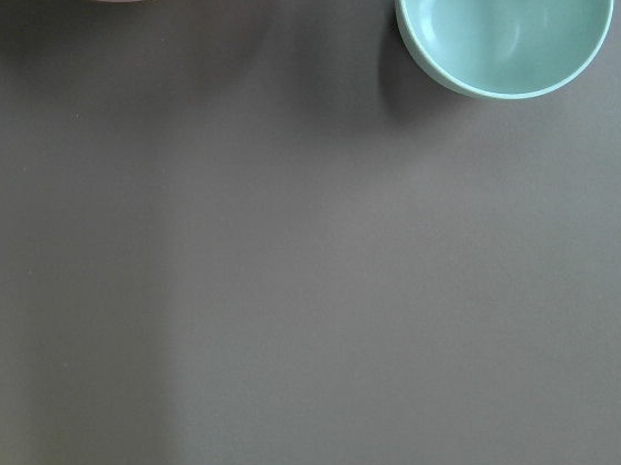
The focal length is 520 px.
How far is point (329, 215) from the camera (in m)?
0.353
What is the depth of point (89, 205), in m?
0.342
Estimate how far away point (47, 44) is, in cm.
34.1
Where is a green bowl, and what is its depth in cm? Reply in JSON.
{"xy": [504, 15], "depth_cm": 35.5}
